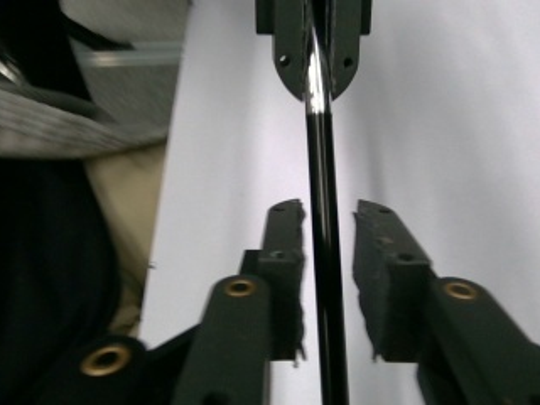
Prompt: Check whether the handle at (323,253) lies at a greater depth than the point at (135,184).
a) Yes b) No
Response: b

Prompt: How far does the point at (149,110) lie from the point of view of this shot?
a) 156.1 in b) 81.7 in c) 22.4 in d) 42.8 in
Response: d

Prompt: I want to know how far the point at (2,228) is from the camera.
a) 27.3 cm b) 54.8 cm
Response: a

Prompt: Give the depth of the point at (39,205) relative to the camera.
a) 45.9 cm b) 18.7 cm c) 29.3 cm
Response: c

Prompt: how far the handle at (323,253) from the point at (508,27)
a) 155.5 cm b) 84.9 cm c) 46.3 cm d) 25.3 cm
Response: d

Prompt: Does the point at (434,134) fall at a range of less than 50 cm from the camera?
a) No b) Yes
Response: b

